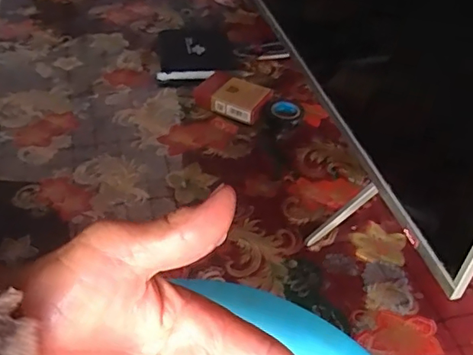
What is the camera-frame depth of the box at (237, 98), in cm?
67.7
